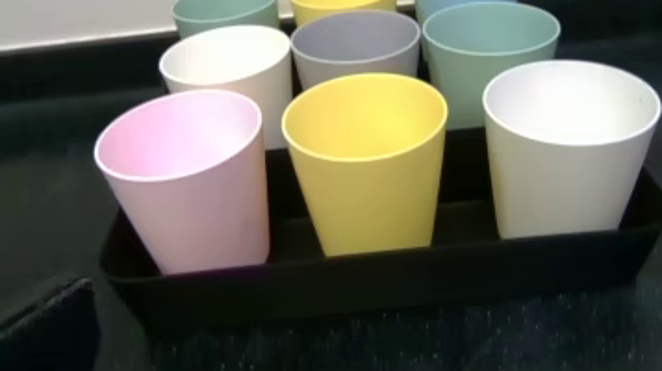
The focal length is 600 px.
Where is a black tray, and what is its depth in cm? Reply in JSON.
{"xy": [382, 282], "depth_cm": 27.1}
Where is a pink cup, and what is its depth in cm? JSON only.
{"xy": [188, 180], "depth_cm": 24.7}
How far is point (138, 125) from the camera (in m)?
0.29
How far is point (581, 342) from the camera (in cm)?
26.1
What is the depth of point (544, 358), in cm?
25.6
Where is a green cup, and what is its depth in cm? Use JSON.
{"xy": [492, 56], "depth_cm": 30.8}
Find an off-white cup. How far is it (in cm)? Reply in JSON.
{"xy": [572, 151], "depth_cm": 24.0}
